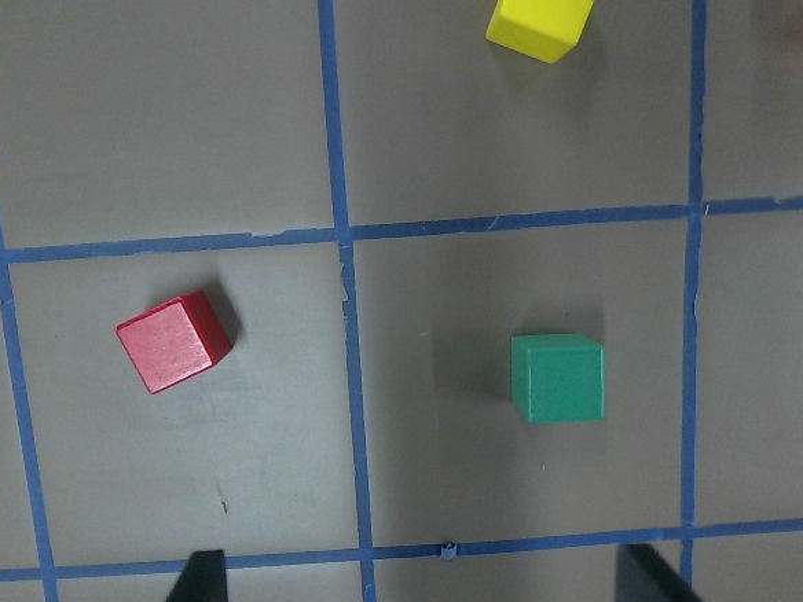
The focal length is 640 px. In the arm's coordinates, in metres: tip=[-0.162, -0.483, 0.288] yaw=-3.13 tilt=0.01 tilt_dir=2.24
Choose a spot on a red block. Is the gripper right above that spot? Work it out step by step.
Red block: pixel (178, 340)
Spot straight below the gripper: (384, 361)
Offset right in the picture ≈ -0.132 m
Offset up in the picture ≈ 0.026 m
Picture right, in the arm's axes = (cos(yaw), sin(yaw)) = (cos(-3.13), sin(-3.13)) = (-1.000, -0.012)
Picture up, in the arm's axes = (-sin(yaw), cos(yaw)) = (0.012, -1.000)
Move = offset right * picture right + offset up * picture up = -0.132 * (-1.000, -0.012) + 0.026 * (0.012, -1.000) = (0.132, -0.024) m
New position = tip + move = (-0.162, -0.483) + (0.132, -0.024) = (-0.030, -0.507) m
Length of the move = sqrt(0.132^2 + (-0.024)^2) = 0.134 m
Lined up (within 0.02 m)? 0.134 >= 0.02, so no
